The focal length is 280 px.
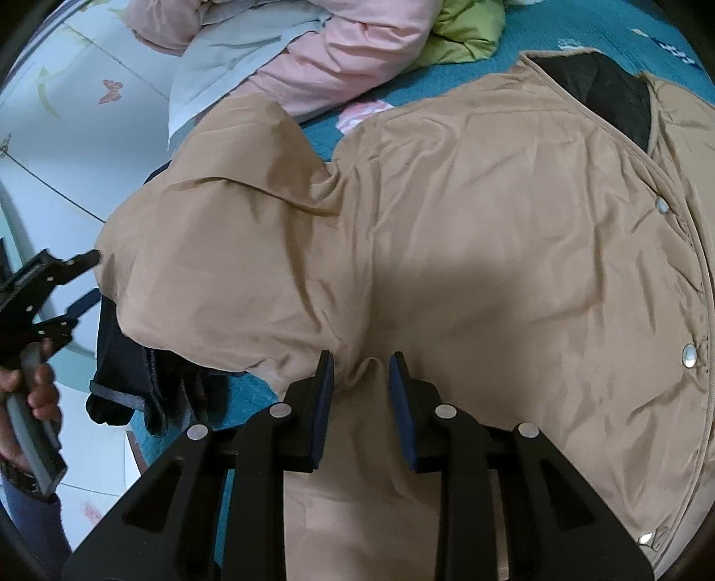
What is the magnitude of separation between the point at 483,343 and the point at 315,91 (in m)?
0.297

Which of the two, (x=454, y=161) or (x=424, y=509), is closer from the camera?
(x=424, y=509)

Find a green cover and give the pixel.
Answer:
[464, 31]

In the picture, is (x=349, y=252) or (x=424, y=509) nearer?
(x=424, y=509)

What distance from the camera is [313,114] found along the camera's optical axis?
0.289 meters

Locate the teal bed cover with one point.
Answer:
(527, 27)

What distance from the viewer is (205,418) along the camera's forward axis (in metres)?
0.187

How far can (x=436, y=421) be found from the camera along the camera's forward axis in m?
0.073

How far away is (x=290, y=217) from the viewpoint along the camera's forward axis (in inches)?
5.58

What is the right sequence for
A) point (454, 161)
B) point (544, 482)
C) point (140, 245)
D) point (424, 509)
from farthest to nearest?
1. point (454, 161)
2. point (140, 245)
3. point (424, 509)
4. point (544, 482)

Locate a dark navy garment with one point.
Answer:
(120, 375)

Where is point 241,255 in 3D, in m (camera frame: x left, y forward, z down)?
(0.054, 0.121, -0.018)

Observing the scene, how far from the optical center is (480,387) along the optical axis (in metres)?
0.100

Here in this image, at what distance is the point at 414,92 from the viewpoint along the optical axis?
0.222 m

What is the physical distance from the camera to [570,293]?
92 mm

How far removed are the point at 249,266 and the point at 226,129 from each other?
0.320 feet

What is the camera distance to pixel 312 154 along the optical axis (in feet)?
0.567

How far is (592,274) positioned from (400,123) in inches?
6.48

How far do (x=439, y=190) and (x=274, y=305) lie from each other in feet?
0.355

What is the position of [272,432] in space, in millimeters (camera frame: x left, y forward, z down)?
(24, 68, 40)

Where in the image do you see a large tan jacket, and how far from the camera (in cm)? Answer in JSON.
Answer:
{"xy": [469, 250], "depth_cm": 12.4}
